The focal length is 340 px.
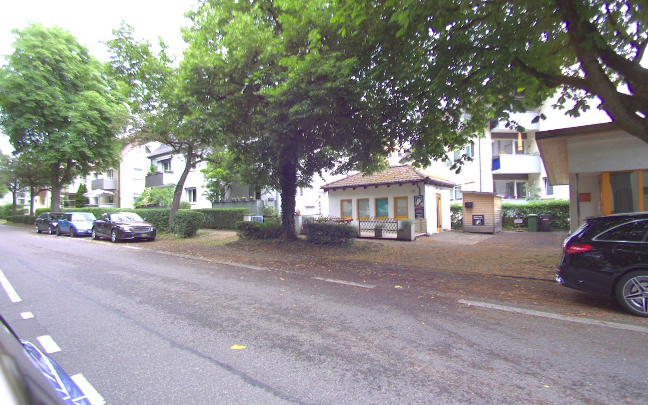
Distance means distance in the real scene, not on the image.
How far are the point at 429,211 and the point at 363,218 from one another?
372 centimetres

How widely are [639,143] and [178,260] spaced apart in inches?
578

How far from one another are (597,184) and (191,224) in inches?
688

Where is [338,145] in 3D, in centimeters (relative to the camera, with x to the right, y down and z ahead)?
(74, -211, 1316)

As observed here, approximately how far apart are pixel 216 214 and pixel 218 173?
109 inches

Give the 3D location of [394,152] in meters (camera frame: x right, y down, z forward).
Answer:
(2.88, -1.83, 12.94)

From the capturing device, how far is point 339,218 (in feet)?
66.5

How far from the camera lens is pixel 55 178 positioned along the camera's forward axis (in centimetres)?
2990

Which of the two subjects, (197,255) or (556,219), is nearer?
(197,255)

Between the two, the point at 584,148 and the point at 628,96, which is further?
the point at 584,148

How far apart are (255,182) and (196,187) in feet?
51.7

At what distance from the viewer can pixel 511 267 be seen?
27.0ft

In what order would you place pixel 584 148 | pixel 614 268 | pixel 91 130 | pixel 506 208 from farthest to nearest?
pixel 91 130 > pixel 506 208 > pixel 584 148 > pixel 614 268

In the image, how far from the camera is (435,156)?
1254 cm

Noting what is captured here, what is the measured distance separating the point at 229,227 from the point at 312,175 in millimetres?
9135

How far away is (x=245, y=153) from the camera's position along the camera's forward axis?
1380 cm

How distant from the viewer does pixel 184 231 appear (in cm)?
1702

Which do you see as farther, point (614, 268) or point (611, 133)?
point (611, 133)

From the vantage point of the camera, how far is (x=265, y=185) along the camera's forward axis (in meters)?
15.4

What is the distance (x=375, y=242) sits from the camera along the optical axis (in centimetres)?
1445

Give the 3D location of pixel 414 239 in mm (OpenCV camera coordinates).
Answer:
(4145, 1627, 14628)

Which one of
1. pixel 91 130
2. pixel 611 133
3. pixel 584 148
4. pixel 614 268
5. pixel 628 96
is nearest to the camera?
pixel 614 268

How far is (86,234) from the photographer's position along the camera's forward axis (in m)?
19.1
